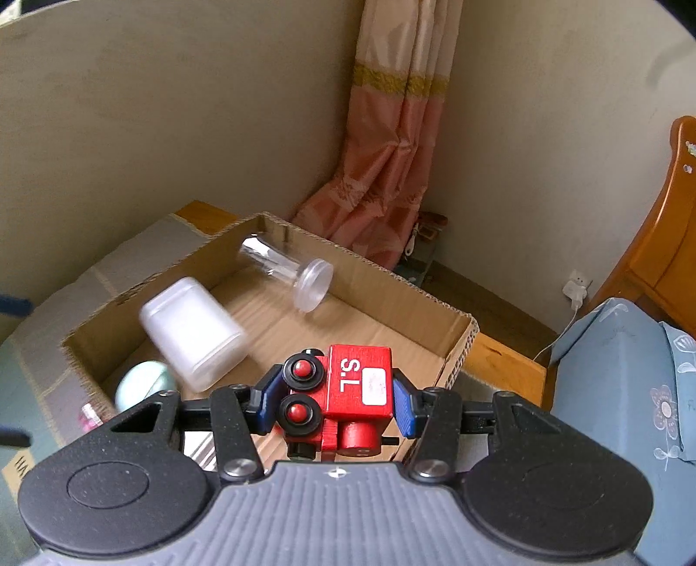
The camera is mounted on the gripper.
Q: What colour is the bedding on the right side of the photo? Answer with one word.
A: Blue
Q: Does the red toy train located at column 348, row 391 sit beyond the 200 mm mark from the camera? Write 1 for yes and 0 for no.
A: 0
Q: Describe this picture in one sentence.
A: A gripper holds a red toy marked "S.L" over an open cardboard box with a few items inside, in a room with a pink curtain and a bed.
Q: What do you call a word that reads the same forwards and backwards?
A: It is called a palindrome.
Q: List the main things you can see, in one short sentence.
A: There is a gripper, a red toy, a cardboard box, a white container, a clear container with a white lid, a curtain, a bed and a wall outlet.
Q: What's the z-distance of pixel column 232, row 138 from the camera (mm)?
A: 542 mm
